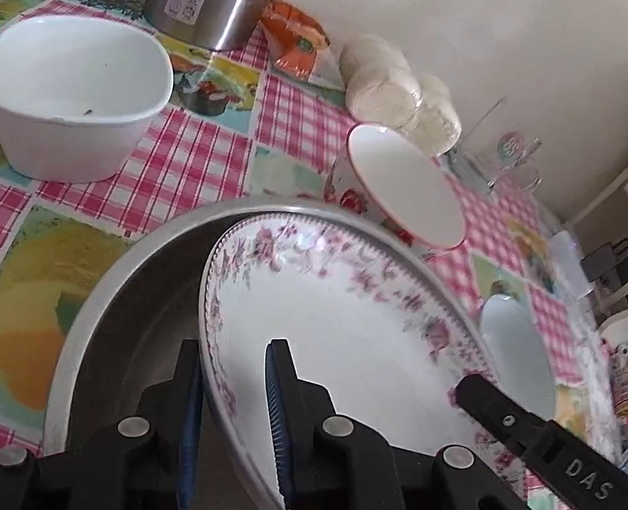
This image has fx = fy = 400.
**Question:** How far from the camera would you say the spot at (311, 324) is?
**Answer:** 0.179 m

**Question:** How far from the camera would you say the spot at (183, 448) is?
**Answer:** 0.070 m

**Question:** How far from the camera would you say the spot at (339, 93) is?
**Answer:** 0.434 m

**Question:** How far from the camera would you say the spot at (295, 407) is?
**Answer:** 0.088 m

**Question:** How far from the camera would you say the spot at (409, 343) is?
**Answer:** 0.212 m

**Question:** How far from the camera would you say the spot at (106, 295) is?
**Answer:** 0.120 m

